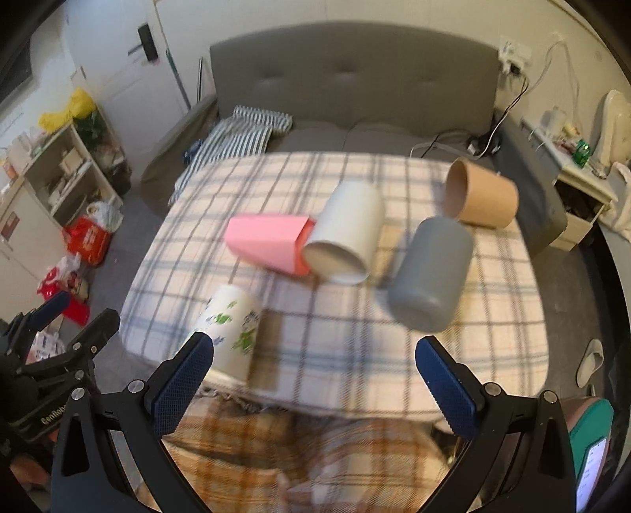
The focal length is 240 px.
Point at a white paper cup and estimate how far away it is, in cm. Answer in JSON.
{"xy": [340, 241], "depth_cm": 21.4}
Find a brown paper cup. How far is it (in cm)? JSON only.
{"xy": [478, 196], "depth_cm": 23.6}
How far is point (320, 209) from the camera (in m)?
0.333
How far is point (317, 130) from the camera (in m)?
0.840
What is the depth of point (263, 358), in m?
0.230
